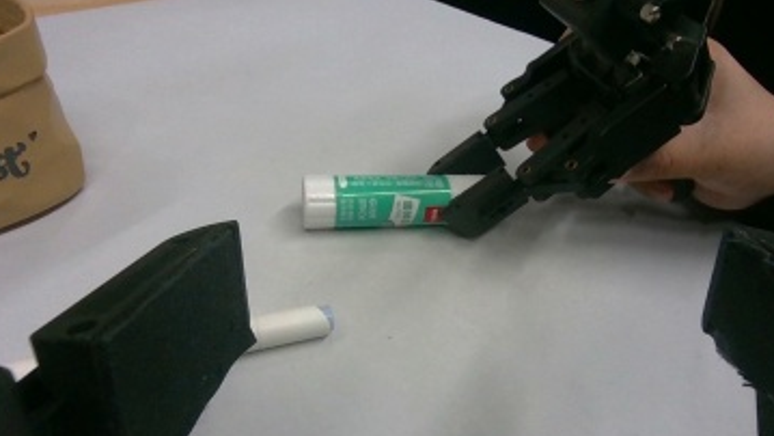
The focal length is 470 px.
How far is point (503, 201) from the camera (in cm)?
23.0
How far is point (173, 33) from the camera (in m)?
0.36
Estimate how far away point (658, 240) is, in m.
0.28
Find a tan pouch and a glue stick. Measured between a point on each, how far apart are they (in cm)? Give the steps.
Tan pouch: at (29, 171), depth ≈ 18.6 cm
Glue stick: at (350, 201), depth ≈ 21.7 cm
Gap in the image plane ≈ 12.4 cm
Depth gap = 21.7 - 18.6 = 3.1 cm
Straight-line distance = √(gap in the image plane² + depth gap²) = √(12.4² + 3.1²) = 12.8 cm
